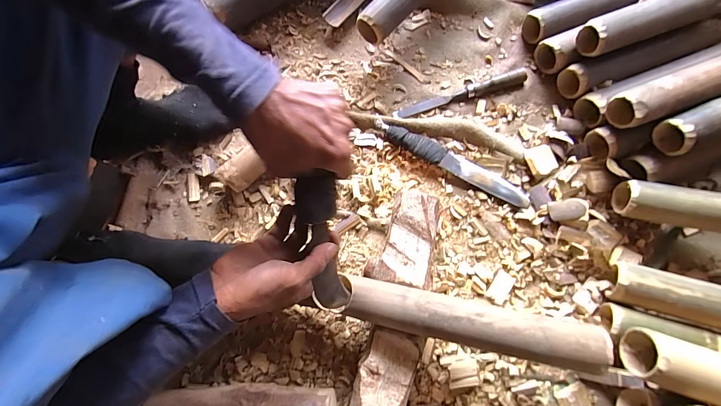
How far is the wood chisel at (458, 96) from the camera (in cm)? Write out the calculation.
Edges: (392, 116), (527, 74)
Real size parallel to the image plane: about 25.0 cm
Size in the image = sqrt((527 - 392)^2 + (116 - 74)^2) = 141 px
Focal length: about 320 px
Distance from the camera = focal length * real size / size in the image = 320 * 25.0 / 141 = 56.7 cm
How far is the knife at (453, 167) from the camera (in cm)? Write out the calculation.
Edges: (376, 122), (530, 202)
Real size parallel to the image plane: about 29.0 cm
Size in the image = sqrt((530 - 376)^2 + (202 - 122)^2) = 174 px
Distance from the camera = focal length * real size / size in the image = 320 * 29.0 / 174 = 53.3 cm
